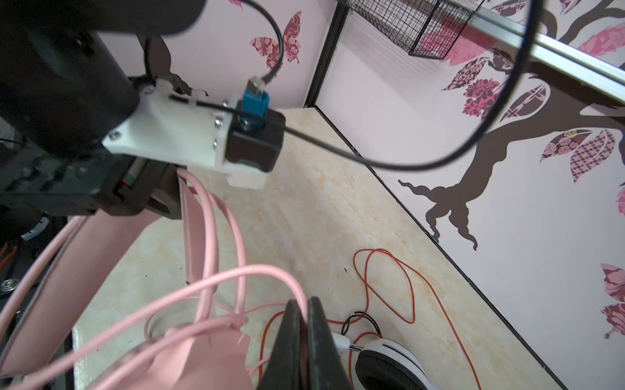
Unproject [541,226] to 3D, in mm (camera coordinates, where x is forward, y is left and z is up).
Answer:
(464, -507, -84)

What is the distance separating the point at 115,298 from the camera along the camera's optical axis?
31.4 centimetres

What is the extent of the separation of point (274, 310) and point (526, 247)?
22.24 inches

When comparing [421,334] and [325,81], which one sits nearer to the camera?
[421,334]

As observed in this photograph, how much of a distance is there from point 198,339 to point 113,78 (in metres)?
0.132

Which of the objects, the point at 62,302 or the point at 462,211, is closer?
the point at 62,302

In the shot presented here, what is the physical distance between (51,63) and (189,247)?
0.335 ft

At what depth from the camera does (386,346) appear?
309 mm

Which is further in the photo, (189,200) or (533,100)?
(533,100)

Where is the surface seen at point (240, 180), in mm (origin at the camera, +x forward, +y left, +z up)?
(144, 41, 3)

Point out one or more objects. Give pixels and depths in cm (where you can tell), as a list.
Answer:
- white-and-black headset [389,364]: 28.9 cm
- pink cable [238,272]

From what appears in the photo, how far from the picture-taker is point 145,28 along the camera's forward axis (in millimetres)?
66

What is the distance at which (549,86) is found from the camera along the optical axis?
0.412 m

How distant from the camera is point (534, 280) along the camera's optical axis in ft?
1.605

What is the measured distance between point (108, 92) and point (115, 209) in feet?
0.190

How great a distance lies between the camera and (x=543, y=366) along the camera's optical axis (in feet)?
1.532

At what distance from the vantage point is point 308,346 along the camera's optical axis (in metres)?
0.068

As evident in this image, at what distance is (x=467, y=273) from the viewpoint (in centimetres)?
58.3
